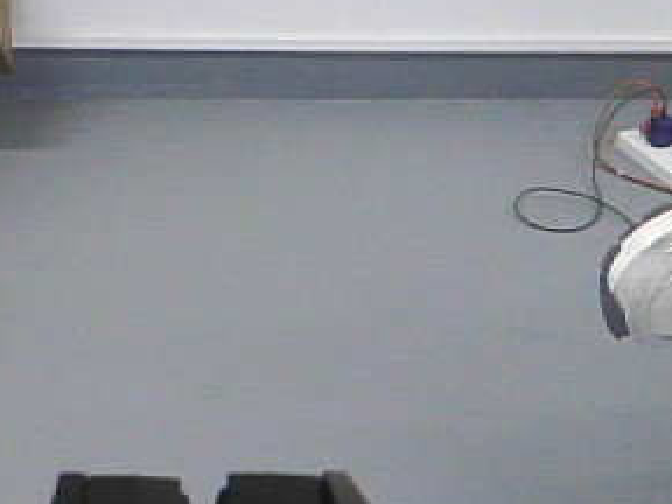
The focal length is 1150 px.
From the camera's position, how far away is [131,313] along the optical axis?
171.7 cm

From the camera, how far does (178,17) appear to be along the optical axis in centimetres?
229.3

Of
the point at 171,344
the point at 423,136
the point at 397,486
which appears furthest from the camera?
the point at 423,136

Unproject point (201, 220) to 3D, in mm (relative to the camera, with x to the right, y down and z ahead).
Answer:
(-228, -53, 1961)

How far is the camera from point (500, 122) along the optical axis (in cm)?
237.0

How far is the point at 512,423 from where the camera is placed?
1.59 meters

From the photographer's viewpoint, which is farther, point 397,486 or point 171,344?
point 171,344

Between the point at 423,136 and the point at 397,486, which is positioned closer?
the point at 397,486

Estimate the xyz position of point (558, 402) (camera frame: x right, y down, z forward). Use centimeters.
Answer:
(30.1, 20.7, 163.5)

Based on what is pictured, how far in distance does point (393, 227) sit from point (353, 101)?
19.42 inches

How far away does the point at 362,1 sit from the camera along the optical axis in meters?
2.32

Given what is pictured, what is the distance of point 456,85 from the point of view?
243.1 centimetres

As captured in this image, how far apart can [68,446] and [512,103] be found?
1.33 m

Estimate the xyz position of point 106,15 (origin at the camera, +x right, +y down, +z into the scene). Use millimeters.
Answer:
(-457, -473, 2272)

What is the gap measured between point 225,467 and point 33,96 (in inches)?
45.79

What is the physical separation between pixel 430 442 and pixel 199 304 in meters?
0.43

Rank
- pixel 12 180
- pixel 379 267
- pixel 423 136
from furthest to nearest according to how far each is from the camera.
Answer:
1. pixel 423 136
2. pixel 12 180
3. pixel 379 267

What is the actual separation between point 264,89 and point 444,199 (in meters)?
0.51

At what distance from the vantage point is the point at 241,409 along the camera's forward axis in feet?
5.10

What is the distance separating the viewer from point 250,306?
5.781 feet

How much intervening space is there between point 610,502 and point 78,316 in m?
0.78

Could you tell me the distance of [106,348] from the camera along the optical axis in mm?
1640

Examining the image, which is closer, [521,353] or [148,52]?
[521,353]
